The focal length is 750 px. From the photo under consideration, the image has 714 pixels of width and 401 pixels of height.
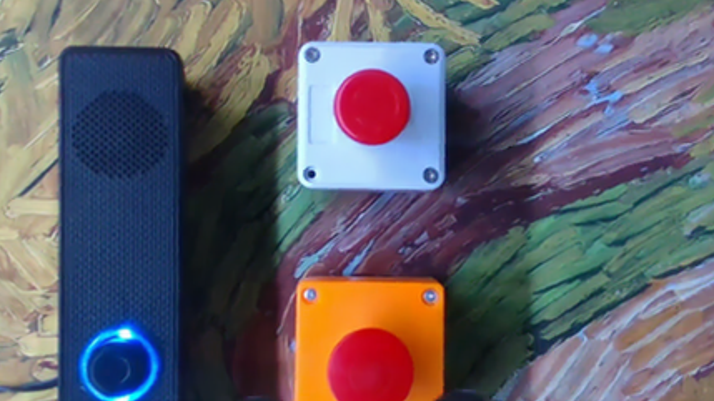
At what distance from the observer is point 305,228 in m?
0.419

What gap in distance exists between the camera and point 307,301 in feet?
1.168

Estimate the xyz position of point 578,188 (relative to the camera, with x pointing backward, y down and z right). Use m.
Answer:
(-0.419, -0.007, 0.124)

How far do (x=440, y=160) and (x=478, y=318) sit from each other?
0.362 ft

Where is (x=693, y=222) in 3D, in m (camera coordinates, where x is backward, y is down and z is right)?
(-0.418, 0.012, 0.188)

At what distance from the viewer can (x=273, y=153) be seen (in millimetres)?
421

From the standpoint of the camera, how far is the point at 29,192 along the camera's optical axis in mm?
421

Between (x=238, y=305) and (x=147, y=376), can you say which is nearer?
(x=147, y=376)

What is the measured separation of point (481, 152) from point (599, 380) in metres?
0.143

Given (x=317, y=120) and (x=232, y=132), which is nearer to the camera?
(x=317, y=120)

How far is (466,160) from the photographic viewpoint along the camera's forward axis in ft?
1.377

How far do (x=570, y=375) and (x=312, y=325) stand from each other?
0.157 m

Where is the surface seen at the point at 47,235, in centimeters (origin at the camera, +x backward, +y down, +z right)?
(-41.9, 1.9, -17.0)

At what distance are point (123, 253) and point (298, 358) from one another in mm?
98

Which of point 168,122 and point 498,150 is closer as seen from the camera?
point 168,122

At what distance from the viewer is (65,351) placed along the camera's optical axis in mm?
362

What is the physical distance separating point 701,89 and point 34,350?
0.397m

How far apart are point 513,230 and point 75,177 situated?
23.0 centimetres

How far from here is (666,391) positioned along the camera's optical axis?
416 millimetres

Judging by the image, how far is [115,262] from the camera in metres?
0.363

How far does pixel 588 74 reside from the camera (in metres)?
0.420
